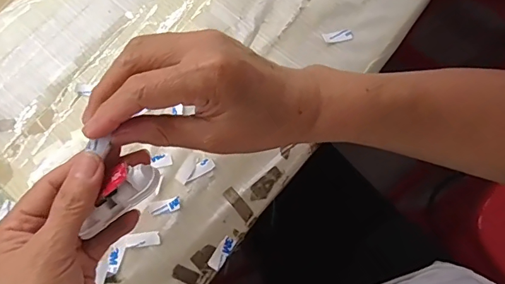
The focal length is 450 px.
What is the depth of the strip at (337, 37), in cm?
41.3
